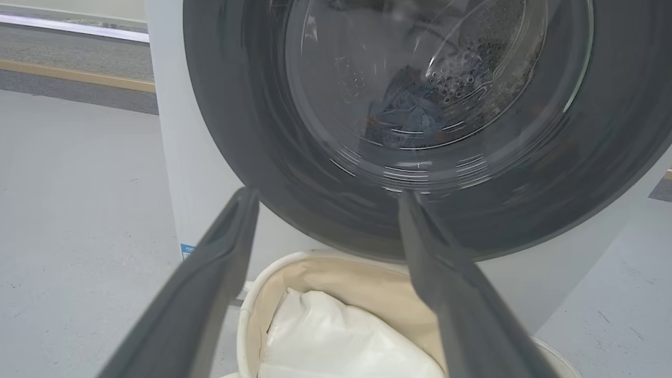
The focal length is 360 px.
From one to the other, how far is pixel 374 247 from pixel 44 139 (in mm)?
1146

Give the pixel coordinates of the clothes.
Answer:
(406, 110)

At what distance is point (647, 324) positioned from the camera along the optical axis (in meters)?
0.76

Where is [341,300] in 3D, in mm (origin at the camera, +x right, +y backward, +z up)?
(7, -574, -174)

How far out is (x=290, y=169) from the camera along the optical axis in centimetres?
43.3

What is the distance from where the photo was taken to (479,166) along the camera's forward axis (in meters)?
0.45

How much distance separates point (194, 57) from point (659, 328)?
102.3 cm

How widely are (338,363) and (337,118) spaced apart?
0.34 m

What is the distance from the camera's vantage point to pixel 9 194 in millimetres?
860

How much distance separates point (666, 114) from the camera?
1.050 ft

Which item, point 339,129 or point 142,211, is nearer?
point 339,129

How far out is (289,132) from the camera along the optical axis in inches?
16.65

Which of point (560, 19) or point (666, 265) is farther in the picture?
point (666, 265)

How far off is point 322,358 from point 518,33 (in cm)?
47.8

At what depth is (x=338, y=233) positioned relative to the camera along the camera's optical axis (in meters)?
0.47

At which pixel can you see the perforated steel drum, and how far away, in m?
(499, 37), 0.367 m

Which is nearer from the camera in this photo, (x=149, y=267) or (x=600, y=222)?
(x=600, y=222)

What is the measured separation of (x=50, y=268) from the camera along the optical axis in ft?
2.33

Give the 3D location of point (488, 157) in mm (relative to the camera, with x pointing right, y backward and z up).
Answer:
(190, -441, 39)
